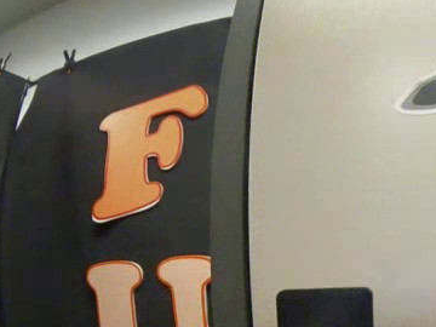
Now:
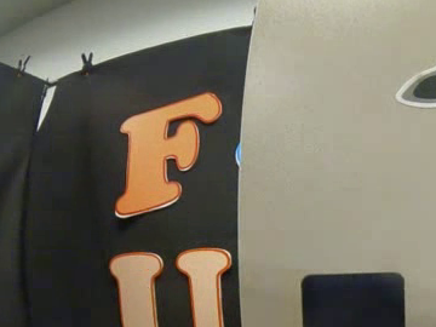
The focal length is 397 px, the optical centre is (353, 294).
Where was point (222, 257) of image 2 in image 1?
[206, 266]
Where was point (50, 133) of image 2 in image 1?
[28, 133]
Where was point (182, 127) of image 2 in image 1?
[165, 123]
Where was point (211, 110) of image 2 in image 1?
[197, 104]
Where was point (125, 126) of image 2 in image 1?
[105, 123]
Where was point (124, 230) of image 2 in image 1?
[102, 236]
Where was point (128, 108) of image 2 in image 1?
[110, 105]
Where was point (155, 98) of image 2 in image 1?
[138, 94]
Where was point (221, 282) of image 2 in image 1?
[206, 294]
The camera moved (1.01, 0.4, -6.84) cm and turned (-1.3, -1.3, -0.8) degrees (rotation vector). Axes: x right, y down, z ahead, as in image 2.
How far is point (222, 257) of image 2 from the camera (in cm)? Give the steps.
Match in image 1: (206, 266)
Lens distortion: too large to triangulate
Estimated depth ≈ 75.5 cm
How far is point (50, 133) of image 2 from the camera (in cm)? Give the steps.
Match in image 1: (28, 133)
Lens distortion: too large to triangulate
Estimated depth ≈ 79.5 cm
